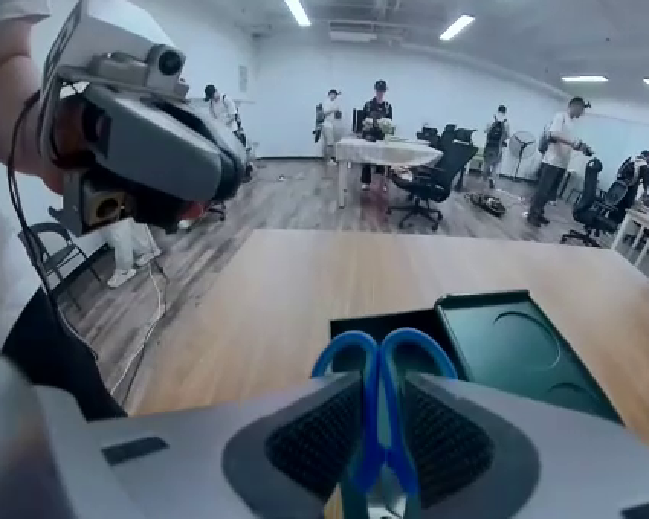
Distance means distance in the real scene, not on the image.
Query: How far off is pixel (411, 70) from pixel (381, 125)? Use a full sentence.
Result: Taking depth into account, pixel (381, 125) and pixel (411, 70) are 308 centimeters apart.
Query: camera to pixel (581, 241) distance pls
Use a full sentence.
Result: From the lens, pixel (581, 241) is about 180 centimeters away.
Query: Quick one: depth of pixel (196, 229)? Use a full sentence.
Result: By my estimate, pixel (196, 229) is 249 centimeters from the camera.
